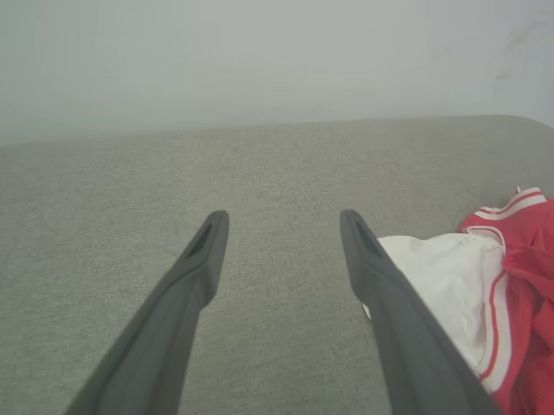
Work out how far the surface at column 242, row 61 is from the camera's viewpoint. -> 48.5cm.
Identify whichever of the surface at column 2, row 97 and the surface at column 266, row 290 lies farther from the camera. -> The surface at column 2, row 97.
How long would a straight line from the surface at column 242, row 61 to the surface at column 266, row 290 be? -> 41.2cm.
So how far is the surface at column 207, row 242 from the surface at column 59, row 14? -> 49.7cm.
